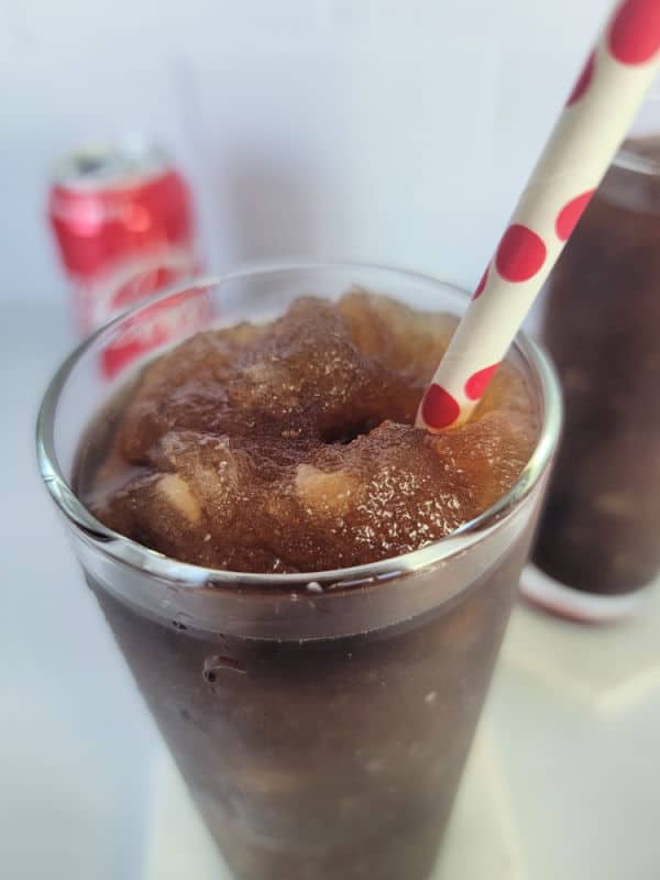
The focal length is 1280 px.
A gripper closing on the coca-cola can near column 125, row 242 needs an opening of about 6.3 cm.
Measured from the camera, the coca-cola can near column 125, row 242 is 60.2 cm away.
